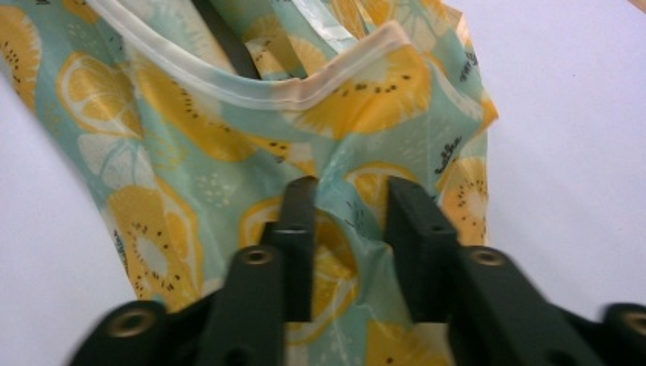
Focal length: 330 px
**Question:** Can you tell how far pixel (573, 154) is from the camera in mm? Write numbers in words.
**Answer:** Two hundred ten millimetres

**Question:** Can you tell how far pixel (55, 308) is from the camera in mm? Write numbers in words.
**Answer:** One hundred forty-three millimetres

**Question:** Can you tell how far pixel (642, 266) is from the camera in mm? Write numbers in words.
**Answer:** One hundred eighty-six millimetres

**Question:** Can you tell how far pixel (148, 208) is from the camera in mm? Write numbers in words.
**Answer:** One hundred thirty-two millimetres

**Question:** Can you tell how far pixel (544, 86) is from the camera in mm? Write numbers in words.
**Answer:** Two hundred twenty-nine millimetres

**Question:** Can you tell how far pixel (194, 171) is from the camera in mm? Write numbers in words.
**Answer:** One hundred twenty-five millimetres

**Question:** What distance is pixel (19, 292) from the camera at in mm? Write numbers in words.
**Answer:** One hundred forty-four millimetres

